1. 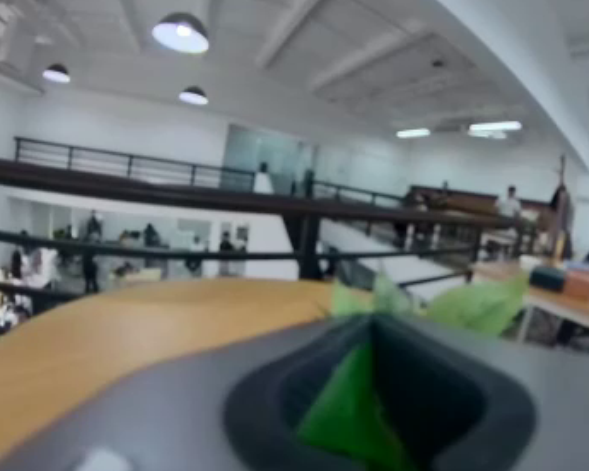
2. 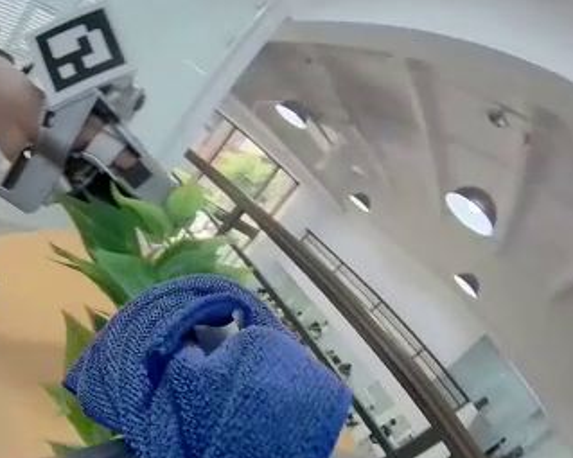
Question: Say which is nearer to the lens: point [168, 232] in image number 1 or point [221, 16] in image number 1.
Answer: Point [221, 16] in image number 1.

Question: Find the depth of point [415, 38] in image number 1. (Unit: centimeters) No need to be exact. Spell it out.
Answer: Two hundred sixty-three centimetres.

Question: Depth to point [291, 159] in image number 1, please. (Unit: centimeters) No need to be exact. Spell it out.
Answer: Six hundred nine centimetres.

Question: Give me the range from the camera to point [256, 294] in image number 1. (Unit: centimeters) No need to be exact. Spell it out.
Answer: Seventy-one centimetres.

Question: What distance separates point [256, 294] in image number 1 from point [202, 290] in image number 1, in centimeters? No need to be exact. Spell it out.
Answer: Fourteen centimetres.

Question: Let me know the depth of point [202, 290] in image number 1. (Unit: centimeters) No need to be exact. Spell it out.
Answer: Sixty-eight centimetres.

